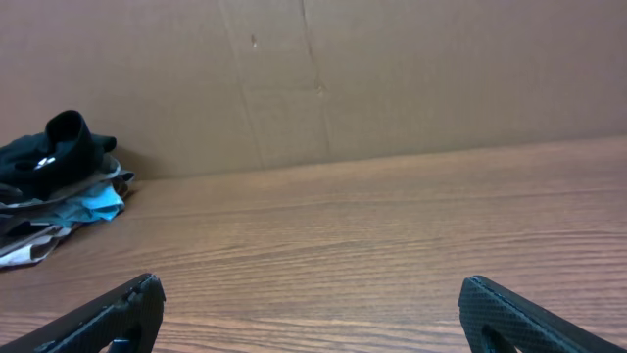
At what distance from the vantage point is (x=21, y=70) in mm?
662

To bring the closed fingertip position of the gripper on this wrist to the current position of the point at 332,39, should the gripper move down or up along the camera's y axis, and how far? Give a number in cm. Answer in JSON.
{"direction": "up", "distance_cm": 27.2}

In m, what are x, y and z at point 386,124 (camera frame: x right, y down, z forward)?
(0.146, -0.098, 0.611)

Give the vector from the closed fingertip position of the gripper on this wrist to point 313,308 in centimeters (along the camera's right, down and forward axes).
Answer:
(0.3, 10.1, 23.0)

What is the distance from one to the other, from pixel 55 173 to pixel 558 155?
2.684 feet

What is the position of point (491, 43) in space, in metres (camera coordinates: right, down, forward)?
(0.300, -0.218, 0.523)

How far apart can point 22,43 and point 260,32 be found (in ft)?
1.623

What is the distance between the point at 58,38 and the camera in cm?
61.7

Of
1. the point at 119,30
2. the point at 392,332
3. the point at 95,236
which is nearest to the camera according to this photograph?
the point at 392,332

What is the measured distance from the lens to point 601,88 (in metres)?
0.527

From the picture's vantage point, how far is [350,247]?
0.401 metres

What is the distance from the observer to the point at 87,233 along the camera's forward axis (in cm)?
56.0

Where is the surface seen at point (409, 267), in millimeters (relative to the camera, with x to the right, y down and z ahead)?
(109, 102, 351)

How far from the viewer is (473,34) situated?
0.521 metres

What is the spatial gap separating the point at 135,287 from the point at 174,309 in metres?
0.322

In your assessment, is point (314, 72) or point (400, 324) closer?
point (400, 324)

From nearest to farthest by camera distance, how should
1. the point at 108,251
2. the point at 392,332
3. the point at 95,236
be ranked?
the point at 392,332 < the point at 108,251 < the point at 95,236

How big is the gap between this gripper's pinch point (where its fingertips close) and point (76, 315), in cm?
5.7

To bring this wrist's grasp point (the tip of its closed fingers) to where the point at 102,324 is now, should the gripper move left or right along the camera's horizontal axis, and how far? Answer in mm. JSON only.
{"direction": "left", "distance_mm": 45}

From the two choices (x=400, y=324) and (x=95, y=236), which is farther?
(x=95, y=236)

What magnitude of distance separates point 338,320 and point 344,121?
0.400 metres

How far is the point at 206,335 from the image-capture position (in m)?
0.317

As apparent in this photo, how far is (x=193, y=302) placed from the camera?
1.188 feet

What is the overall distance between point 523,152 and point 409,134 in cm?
19.2

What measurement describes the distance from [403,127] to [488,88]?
15.8 cm

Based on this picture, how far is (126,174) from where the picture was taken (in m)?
0.669
